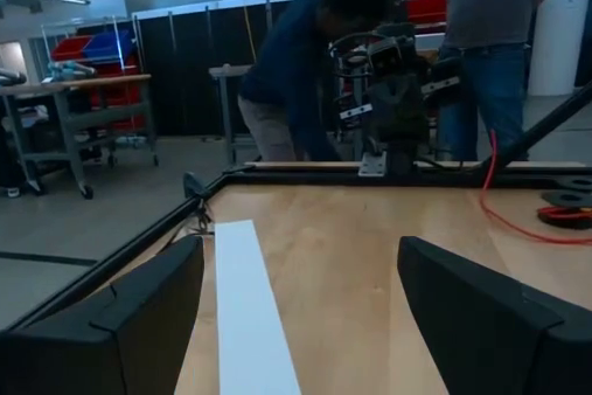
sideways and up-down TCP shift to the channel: Left by 3.1 centimetres, then down by 14.5 centimetres
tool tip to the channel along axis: 17.2 centimetres
